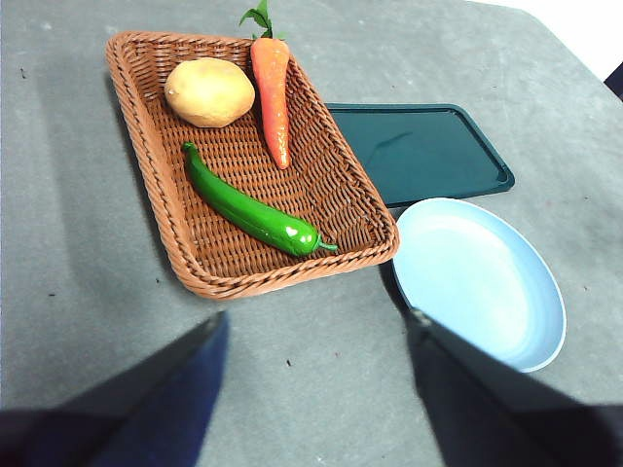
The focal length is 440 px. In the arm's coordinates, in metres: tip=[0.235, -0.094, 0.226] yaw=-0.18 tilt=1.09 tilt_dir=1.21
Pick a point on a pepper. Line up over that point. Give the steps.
Pepper: at (251, 208)
Going straight down, the gripper lands: below the picture
Error right in the picture ≈ -0.006 m
Error up in the picture ≈ 0.192 m
Picture right, in the arm's axes = (cos(yaw), sin(yaw)) = (cos(-0.18), sin(-0.18)) = (0.984, -0.179)
Picture up, in the arm's axes = (-sin(yaw), cos(yaw)) = (0.179, 0.984)
Move = error right × picture right + error up × picture up = -0.006 × (0.984, -0.179) + 0.192 × (0.179, 0.984) = (0.028, 0.190) m
Goal = tip + move = (0.235, -0.094) + (0.028, 0.190) = (0.263, 0.096) m
Distance to move = √(0.028² + 0.190²) = 0.192 m
Lined up to begin with (within 0.02 m)? 0.192 ≥ 0.02, so no
